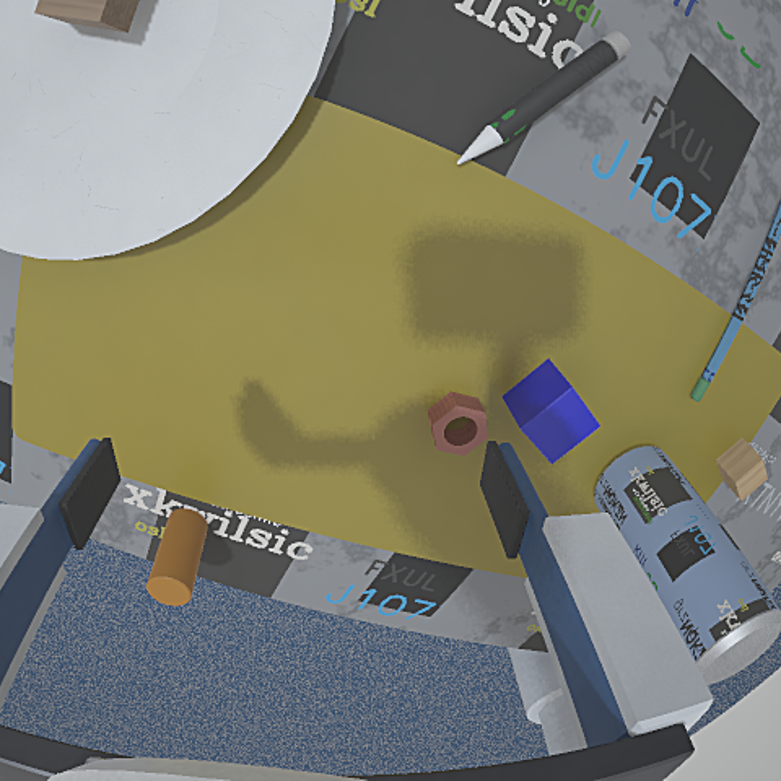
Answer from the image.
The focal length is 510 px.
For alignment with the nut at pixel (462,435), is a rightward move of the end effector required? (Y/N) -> Y
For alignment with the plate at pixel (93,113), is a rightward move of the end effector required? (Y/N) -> N
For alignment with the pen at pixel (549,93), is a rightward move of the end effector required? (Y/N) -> Y
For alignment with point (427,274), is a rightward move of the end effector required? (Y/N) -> Y
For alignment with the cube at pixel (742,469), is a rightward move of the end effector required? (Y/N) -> Y
